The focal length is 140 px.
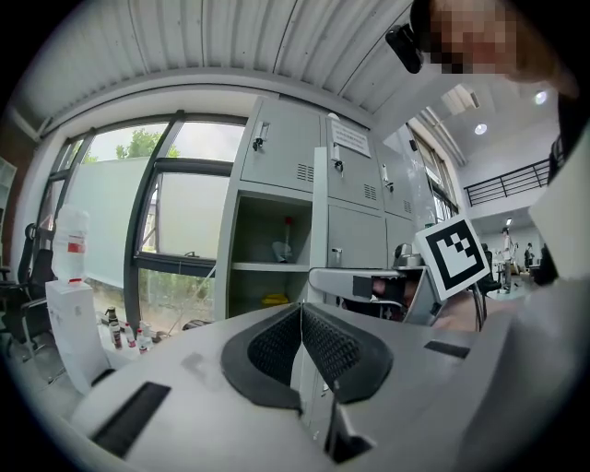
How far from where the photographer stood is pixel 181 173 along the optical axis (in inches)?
38.17

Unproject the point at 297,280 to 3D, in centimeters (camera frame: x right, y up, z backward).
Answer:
(0.2, -19.3, -57.9)

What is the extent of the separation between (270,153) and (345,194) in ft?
0.98

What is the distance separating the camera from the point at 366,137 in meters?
0.60

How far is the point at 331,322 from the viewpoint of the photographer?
7.7 cm

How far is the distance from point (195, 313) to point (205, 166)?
50.74 inches

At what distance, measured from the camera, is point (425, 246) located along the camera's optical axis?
0.319ft

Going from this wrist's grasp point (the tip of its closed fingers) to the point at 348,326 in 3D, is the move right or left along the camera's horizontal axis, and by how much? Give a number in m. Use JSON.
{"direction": "right", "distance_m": 0.022}

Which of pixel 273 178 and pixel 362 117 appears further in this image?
pixel 362 117

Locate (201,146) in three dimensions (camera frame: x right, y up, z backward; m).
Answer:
(-0.910, 0.857, -1.041)

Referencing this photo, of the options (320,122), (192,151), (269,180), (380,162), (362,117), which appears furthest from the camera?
(362,117)

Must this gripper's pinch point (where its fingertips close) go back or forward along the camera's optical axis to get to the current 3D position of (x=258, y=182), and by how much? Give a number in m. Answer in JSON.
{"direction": "forward", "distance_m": 0.282}

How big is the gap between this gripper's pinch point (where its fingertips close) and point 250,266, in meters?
0.28

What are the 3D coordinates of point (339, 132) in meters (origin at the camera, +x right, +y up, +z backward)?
(0.196, 0.473, -0.535)

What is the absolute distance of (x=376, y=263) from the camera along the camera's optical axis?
488mm

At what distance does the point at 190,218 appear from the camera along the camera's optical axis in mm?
1001

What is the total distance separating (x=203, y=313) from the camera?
1.01 meters

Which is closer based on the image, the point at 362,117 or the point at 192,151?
the point at 192,151

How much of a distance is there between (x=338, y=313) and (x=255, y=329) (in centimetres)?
5.6

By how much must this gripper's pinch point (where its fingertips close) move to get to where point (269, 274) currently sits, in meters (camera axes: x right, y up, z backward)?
(-0.150, -0.149, -0.597)

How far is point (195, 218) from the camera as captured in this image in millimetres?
1014

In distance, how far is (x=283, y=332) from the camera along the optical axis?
3.23 inches

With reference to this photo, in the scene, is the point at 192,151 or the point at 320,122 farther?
the point at 192,151

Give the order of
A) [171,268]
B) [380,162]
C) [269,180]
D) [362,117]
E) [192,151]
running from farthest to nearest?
[362,117] → [192,151] → [171,268] → [380,162] → [269,180]

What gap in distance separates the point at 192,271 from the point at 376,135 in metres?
2.35

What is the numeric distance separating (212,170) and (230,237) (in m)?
1.03

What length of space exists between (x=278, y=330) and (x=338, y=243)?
400mm
